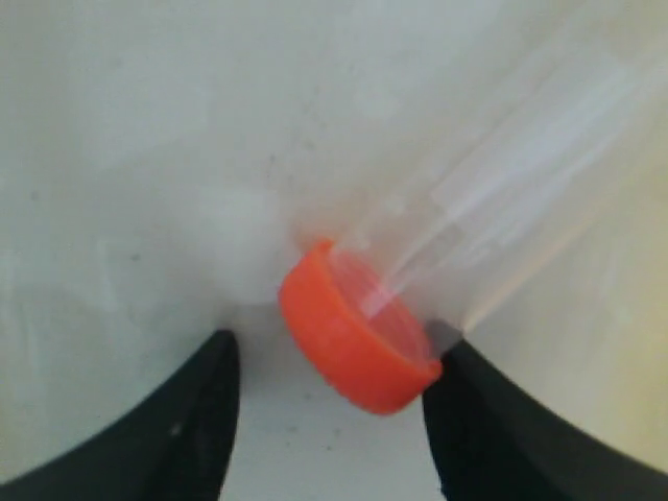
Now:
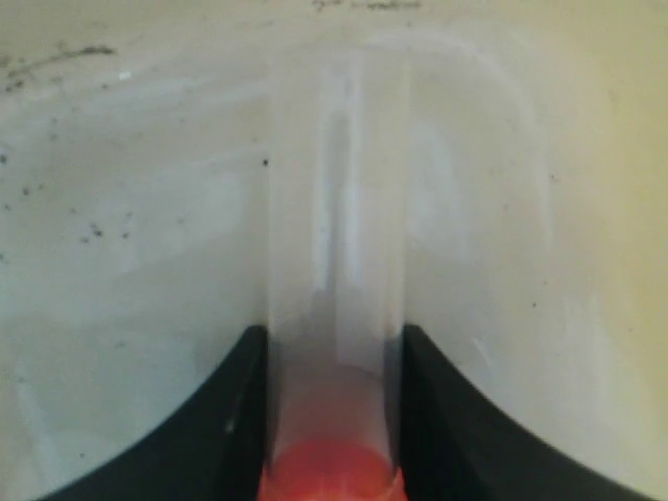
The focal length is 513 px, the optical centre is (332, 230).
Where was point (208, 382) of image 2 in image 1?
on the gripper
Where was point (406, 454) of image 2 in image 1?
on the gripper
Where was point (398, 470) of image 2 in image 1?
on the gripper
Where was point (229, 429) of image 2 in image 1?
on the gripper
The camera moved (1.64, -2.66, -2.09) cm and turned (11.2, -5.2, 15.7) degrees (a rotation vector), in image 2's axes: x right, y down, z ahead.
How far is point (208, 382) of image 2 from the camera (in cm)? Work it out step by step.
In image 1: it moves with the camera, so can't triangulate
Depth ≈ 9.0 cm
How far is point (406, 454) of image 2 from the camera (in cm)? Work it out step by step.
In image 1: it moves with the camera, so can't triangulate
Depth ≈ 9.4 cm
